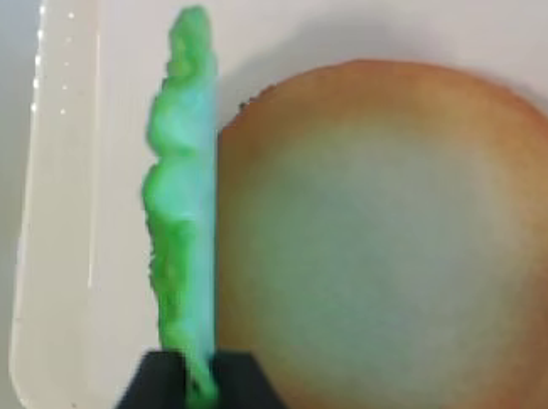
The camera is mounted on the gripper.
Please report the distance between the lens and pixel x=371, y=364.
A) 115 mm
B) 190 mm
B

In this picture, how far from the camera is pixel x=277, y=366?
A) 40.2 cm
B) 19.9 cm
B

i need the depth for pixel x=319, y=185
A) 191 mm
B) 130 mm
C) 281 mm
A

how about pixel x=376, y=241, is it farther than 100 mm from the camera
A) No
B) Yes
B

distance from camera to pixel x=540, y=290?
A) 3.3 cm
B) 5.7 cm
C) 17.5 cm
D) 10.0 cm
C

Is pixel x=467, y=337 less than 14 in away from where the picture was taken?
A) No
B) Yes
B

